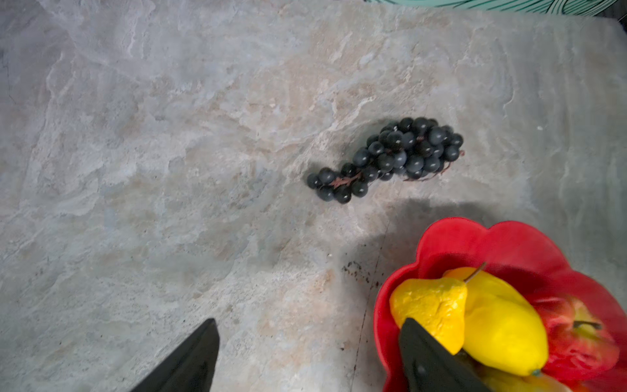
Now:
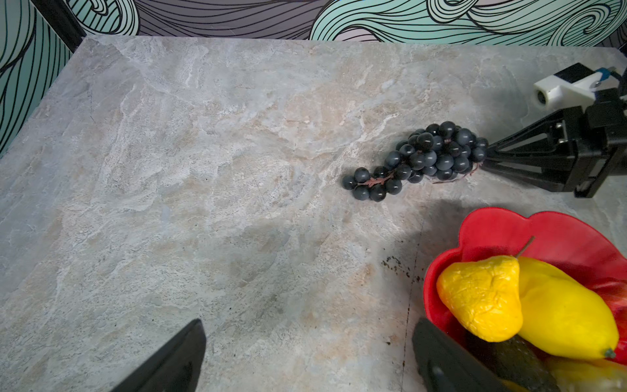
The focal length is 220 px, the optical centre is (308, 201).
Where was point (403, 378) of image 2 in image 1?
[353, 381]
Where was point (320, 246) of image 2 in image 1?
[280, 252]
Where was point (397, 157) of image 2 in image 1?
[365, 157]
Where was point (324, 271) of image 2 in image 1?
[283, 279]
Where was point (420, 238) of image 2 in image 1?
[383, 241]
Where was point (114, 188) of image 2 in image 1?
[47, 188]
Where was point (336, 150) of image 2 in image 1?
[304, 141]
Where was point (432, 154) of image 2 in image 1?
[402, 154]
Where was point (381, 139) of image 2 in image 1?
[354, 128]
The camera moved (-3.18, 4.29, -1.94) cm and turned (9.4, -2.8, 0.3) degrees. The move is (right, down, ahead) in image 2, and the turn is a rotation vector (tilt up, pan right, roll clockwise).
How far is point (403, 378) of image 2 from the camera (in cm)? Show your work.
Match in image 1: (353, 381)
Lens distortion: small, but non-square pixels can throw off triangulation
Estimated depth ≈ 19.7 cm
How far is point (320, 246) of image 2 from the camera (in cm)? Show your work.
Match in image 1: (280, 252)
Lens distortion: small
With the camera's turn undone = (280, 252) rotated by (-9.4, 2.8, -0.3) degrees = (290, 292)
Shift in y = 292 - 246 = 46 px
Pixels from centre = 292 - 201 = 91 px
Depth = (focal length × move down - pixels from centre × move ahead) / shift = (220 × 4.29 - 91 × (-1.94)) / 46 = (943.8 - (-176.54)) / 46 = 1120.34 / 46 = 24.4 cm
